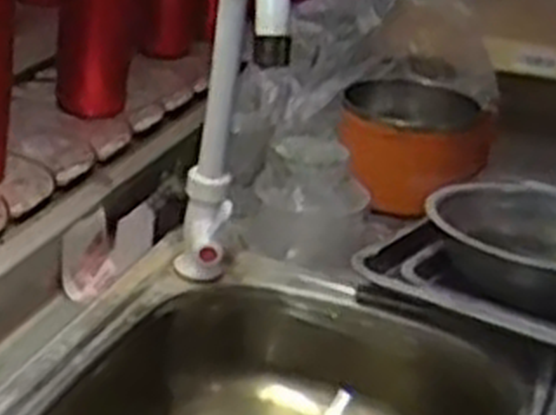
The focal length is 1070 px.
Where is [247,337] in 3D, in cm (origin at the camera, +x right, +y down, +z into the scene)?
(-2.7, 11.7, 95.6)

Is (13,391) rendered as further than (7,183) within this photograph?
No

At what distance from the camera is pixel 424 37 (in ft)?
3.776

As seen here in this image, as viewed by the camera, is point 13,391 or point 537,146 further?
point 537,146

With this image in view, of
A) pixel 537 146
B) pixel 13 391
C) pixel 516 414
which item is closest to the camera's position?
pixel 13 391

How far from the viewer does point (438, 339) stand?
856mm

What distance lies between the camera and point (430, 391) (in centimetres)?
86.4

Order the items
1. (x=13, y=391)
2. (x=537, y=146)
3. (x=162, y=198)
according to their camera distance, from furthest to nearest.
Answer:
1. (x=537, y=146)
2. (x=162, y=198)
3. (x=13, y=391)

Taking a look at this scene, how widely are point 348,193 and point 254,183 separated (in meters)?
0.094

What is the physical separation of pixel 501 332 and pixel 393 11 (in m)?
0.421

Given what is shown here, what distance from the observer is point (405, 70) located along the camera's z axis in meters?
1.147

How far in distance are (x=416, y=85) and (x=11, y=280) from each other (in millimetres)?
482

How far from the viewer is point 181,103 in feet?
3.856

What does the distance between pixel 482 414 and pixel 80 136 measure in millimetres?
502

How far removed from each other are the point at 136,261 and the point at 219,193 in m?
0.129

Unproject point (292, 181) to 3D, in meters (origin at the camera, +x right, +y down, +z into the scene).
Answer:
(0.012, -0.023, 0.935)

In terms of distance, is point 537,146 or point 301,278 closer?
point 301,278

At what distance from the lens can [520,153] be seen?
132.7cm

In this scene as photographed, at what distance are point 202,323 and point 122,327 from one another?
127 millimetres

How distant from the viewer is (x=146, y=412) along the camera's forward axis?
931 mm

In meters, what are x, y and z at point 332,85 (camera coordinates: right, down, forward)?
(0.056, -0.126, 1.117)

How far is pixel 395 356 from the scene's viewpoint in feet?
2.877

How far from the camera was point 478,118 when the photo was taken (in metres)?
1.110
